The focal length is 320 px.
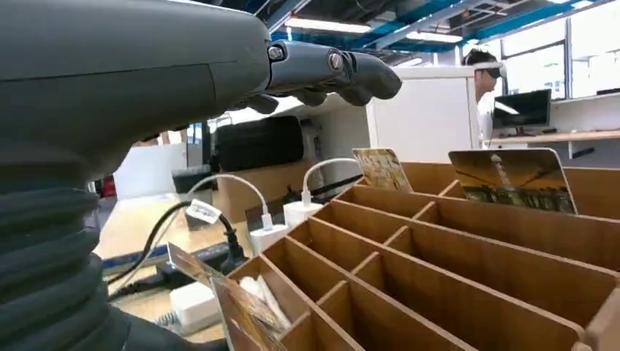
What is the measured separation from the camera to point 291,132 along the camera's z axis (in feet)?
2.83

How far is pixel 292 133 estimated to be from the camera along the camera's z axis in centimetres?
86.3

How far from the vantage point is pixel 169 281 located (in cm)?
47.3

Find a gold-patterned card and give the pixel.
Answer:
(244, 317)
